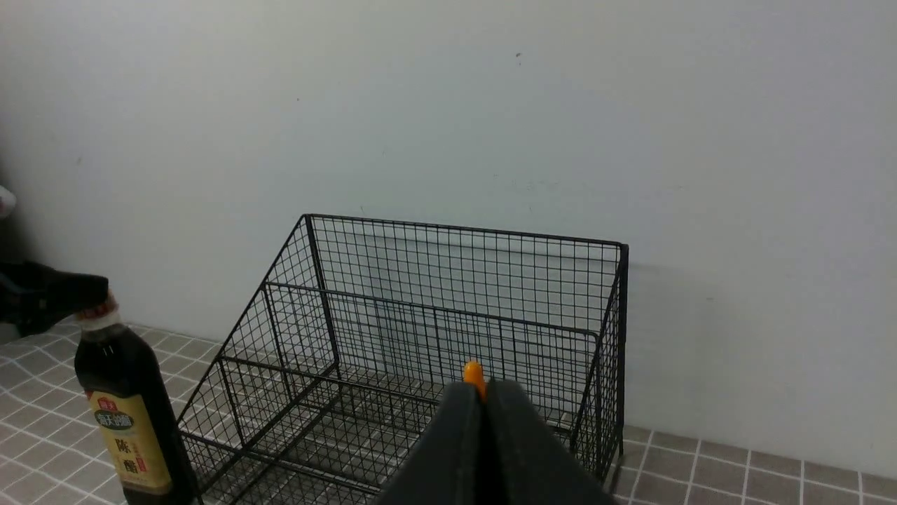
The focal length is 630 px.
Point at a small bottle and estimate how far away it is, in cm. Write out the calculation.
Pixel: (116, 365)
Edges: (95, 419), (165, 391)
Size in the image = sqrt((165 - 95)^2 + (419 - 391)^2) = 75 px
Physical size: about 7.4 cm
Depth = focal length * physical size / size in the image = 630 * 7.4 / 75 = 62.2 cm
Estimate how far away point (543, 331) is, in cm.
70.8
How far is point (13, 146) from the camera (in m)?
1.028
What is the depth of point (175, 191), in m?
0.892
